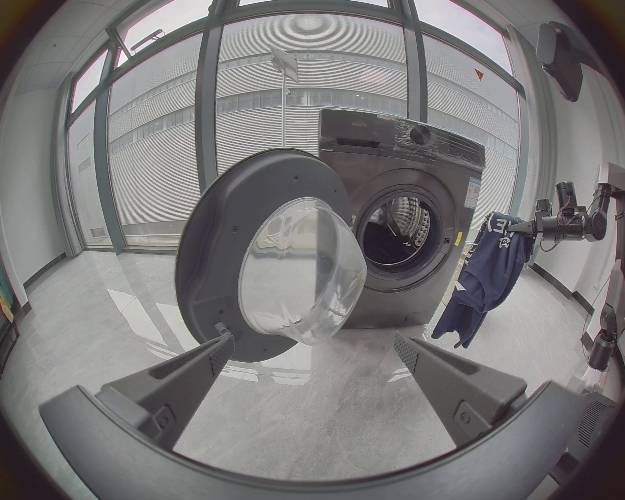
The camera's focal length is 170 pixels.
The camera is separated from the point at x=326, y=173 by 0.324 m.
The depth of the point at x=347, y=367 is 0.578 m.
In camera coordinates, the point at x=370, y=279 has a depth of 0.619 m.
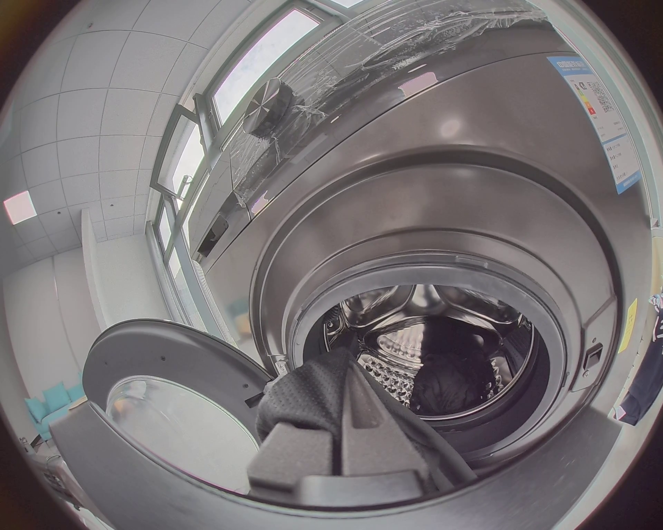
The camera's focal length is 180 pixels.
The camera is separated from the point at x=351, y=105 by 0.100 m.
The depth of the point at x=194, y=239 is 0.261 m.
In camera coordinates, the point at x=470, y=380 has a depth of 0.246 m.
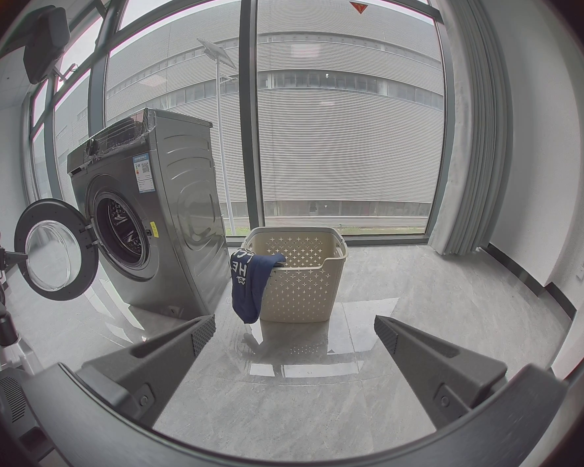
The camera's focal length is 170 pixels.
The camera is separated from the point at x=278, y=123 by 0.979 m.
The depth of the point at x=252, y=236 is 0.716 m.
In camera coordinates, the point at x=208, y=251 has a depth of 0.697 m.
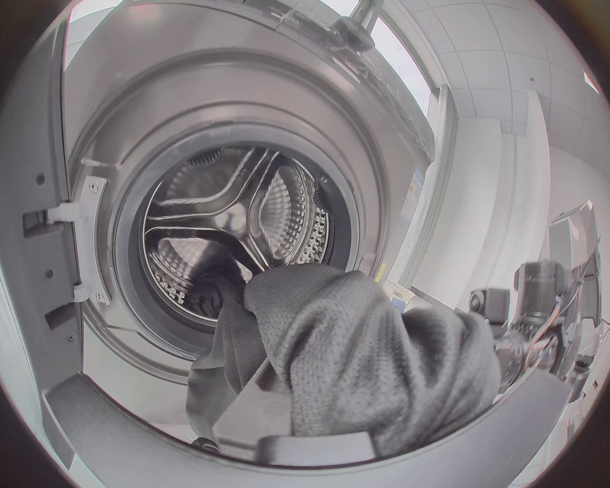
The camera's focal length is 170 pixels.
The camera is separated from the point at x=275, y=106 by 0.134 m.
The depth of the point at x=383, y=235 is 0.286 m.
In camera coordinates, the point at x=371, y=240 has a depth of 0.278 m.
